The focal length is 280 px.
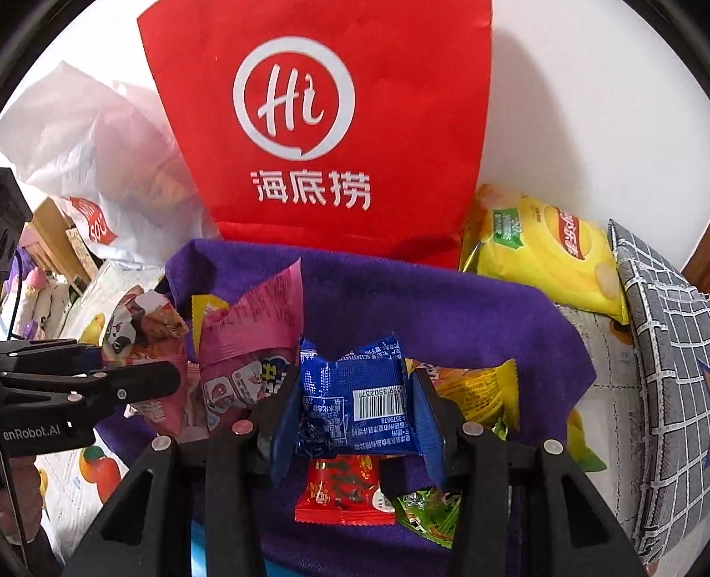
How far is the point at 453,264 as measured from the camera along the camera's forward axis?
0.674 ft

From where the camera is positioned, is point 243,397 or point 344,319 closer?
point 243,397

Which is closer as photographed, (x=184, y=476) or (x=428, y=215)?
(x=184, y=476)

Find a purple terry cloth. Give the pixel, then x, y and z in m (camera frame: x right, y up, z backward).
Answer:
[443,313], at (0.067, -0.018, -0.205)

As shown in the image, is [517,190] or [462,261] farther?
[517,190]

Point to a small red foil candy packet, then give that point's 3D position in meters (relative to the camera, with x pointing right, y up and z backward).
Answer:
(343, 493), at (-0.006, -0.109, -0.121)

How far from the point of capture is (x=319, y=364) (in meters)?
0.110

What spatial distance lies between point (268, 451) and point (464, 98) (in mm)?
169

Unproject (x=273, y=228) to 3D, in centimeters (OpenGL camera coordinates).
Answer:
(-7.0, 5.2, -23.1)

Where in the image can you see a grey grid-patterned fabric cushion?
(666,358)

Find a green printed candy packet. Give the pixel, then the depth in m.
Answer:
[427, 515], 0.102 m

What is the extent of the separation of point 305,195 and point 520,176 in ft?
0.746

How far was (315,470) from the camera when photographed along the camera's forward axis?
0.131 metres

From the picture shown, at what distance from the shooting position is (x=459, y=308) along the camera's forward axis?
0.660ft

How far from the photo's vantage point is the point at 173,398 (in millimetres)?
125

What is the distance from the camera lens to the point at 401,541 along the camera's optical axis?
0.110 meters

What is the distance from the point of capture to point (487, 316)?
19.2cm

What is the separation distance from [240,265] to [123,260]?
0.673ft

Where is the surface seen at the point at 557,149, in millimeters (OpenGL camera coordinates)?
(211, 150, -209)

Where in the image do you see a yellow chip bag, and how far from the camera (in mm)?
(543, 254), 193 mm

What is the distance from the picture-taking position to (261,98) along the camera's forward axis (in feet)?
0.458

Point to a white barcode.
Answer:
(357,395)

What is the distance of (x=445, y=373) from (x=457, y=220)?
0.098 meters
